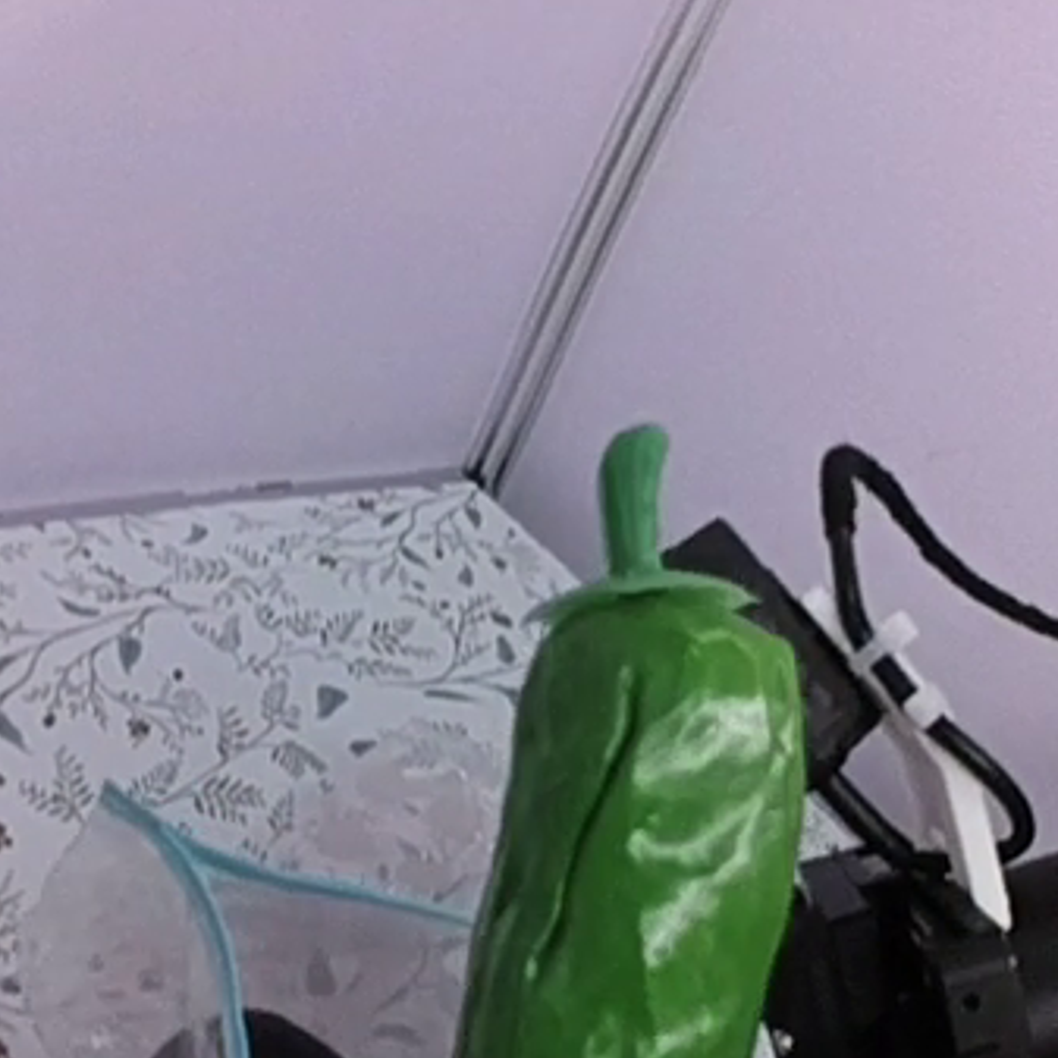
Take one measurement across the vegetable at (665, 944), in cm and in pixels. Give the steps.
Physical span ≈ 2.6 cm
Endpoints: (482, 910), (775, 965)
Apparent span = √((775 - 482)² + (965 - 910)²) = 298 px
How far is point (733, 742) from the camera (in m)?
0.09
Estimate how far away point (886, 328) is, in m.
0.69
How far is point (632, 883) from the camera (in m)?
0.08
